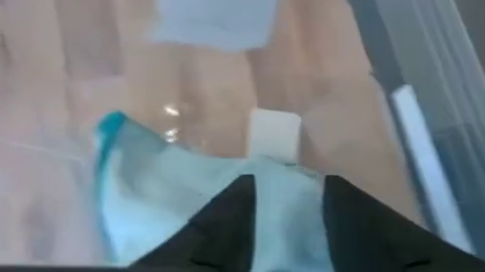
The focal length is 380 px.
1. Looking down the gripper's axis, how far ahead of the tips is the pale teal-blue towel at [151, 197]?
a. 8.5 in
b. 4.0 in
b.
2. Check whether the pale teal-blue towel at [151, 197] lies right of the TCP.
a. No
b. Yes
a.
